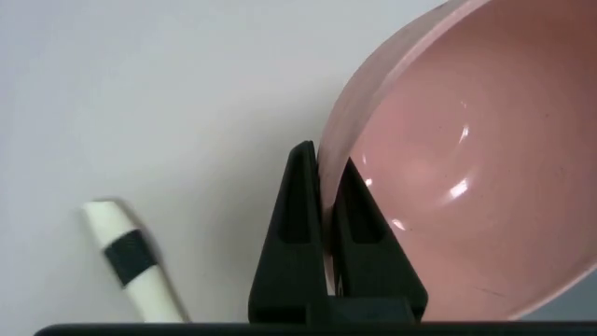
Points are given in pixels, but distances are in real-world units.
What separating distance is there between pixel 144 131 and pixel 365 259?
0.700ft

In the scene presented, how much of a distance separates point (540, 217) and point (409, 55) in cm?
12.5

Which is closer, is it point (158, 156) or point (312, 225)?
point (312, 225)

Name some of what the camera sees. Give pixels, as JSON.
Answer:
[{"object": "dark band", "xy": [131, 262]}]

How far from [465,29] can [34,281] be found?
0.257 metres

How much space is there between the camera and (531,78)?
131mm

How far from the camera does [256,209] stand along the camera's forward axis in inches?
9.01

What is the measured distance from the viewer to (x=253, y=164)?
0.242 meters

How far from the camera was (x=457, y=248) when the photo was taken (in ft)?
0.517

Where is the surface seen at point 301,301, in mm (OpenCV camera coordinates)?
(1, 27, 64)

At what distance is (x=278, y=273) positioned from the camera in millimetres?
70

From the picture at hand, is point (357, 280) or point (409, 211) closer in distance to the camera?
point (357, 280)

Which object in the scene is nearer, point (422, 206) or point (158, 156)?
point (422, 206)

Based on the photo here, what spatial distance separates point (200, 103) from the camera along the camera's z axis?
9.95 inches

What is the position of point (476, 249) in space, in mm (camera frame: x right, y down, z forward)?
(92, 39, 156)

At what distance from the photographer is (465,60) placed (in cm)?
12.8

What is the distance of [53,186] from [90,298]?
79 mm

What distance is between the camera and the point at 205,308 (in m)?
0.195
